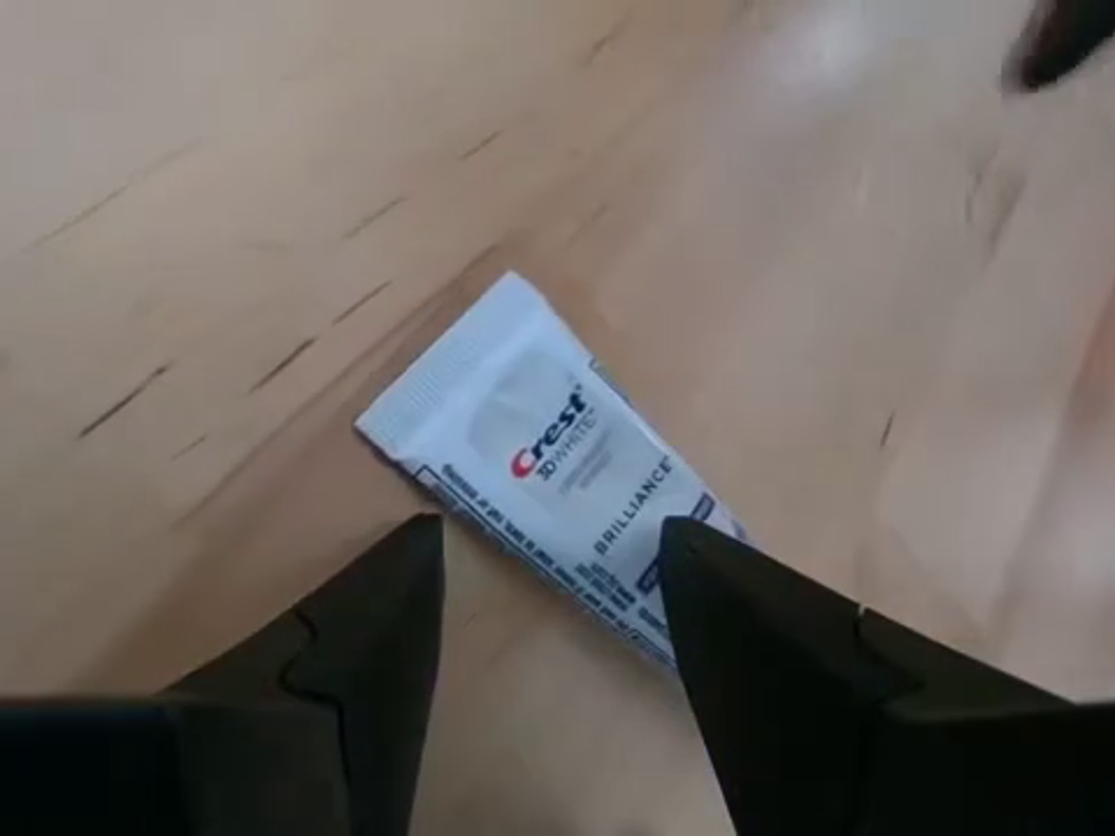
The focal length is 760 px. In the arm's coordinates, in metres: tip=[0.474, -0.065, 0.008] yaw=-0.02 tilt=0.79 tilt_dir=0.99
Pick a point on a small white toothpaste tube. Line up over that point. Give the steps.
Small white toothpaste tube: pixel (537, 465)
Spot straight below the gripper: (556, 555)
Gap right in the image ~ -0.004 m
Gap up in the image ~ 0.013 m
Image right, in the arm's axes = (cos(yaw), sin(yaw)) = (cos(-0.02), sin(-0.02)) = (1.000, -0.020)
Image up, in the arm's axes = (-sin(yaw), cos(yaw)) = (0.020, 1.000)
Move = gap right * image right + gap up * image up = -0.004 * (1.000, -0.020) + 0.013 * (0.020, 1.000) = (-0.004, 0.013) m
Target = tip + move = (0.474, -0.065) + (-0.004, 0.013) = (0.470, -0.052) m
Length of the move = sqrt((-0.004)**2 + 0.013**2) = 0.014 m
Lined up to begin with (within 0.02 m)? 0.014 < 0.02, so yes
